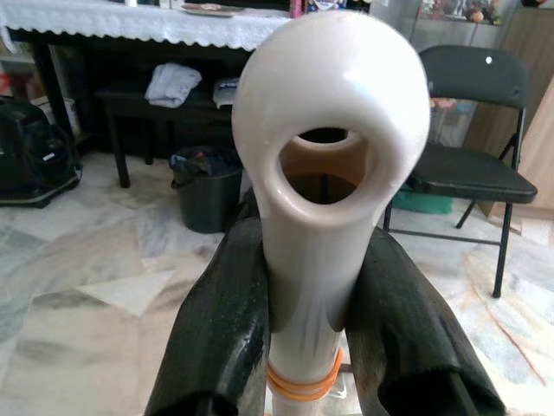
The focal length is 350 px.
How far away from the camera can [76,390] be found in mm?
799

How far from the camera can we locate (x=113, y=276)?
106.5 cm

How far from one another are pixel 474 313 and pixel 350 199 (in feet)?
3.918

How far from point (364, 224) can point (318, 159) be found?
0.015 m

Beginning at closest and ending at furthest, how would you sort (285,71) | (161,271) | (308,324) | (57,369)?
1. (285,71)
2. (308,324)
3. (57,369)
4. (161,271)

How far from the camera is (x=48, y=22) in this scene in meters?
1.246

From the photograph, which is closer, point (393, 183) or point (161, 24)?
point (393, 183)

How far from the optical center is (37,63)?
1.354 m

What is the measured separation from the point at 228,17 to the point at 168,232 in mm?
768

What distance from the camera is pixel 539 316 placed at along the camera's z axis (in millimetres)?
1077

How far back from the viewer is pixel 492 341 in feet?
3.249

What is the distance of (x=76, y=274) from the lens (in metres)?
1.057

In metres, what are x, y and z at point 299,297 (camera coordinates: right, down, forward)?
(0.004, 0.019, 0.073)

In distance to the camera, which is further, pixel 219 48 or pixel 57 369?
pixel 219 48

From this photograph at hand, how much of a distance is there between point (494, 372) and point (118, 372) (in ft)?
3.122

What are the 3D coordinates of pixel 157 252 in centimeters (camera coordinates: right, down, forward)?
(-41.3, 15.0, 116.4)

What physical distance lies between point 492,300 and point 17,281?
1.448 metres

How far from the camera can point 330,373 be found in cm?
10.3

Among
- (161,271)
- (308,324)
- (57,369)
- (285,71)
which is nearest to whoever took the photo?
(285,71)

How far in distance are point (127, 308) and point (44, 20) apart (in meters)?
1.071

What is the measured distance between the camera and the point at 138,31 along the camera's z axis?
4.024 feet

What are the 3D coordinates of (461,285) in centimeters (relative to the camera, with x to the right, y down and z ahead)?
(58.8, 25.6, 115.1)
